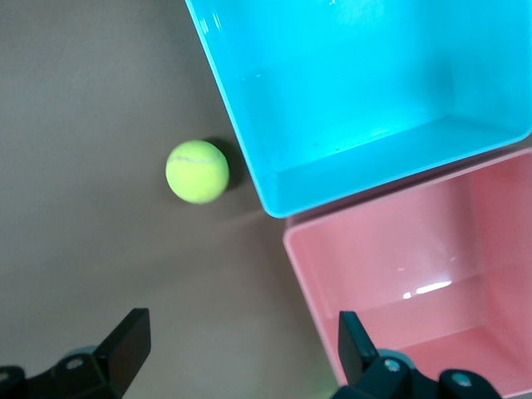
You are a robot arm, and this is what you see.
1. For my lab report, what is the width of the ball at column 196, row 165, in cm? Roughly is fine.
7
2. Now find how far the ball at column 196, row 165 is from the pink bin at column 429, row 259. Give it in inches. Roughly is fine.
13
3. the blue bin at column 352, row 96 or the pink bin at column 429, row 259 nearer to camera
blue bin
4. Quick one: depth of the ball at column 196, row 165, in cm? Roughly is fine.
33
